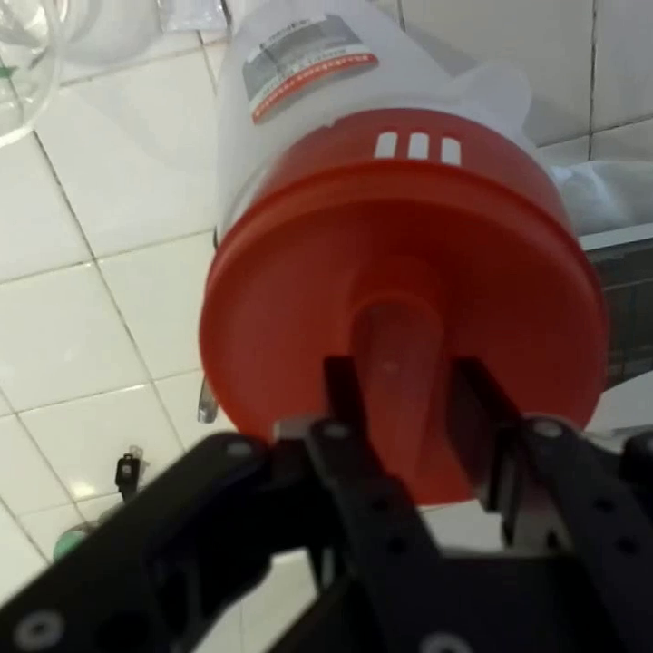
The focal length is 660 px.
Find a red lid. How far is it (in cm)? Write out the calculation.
Position in the image: (399, 261)
Endpoints: (234, 227), (604, 376)
Size in pixels = sqrt((604 - 234)^2 + (376 - 227)^2) = 399 px
Actual size: about 10.6 cm
Depth = focal length * actual size / size in pixels = 660 * 10.6 / 399 = 17.5 cm
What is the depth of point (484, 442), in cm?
14.5
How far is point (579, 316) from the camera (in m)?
0.17
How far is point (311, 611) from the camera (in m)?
0.09
